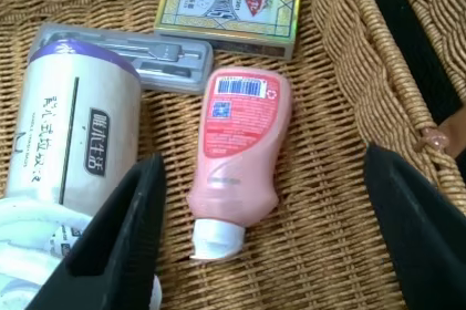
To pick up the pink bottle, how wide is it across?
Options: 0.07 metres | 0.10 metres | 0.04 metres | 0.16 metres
0.04 metres
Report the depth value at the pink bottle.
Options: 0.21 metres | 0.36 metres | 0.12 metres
0.21 metres
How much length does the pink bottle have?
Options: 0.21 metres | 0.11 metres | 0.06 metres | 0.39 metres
0.11 metres
